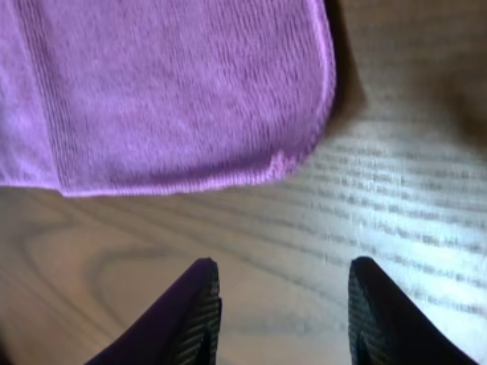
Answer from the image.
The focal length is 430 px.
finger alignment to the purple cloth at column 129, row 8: Left 6.3 centimetres, up 4.4 centimetres.
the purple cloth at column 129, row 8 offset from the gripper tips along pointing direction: 11.2 centimetres.
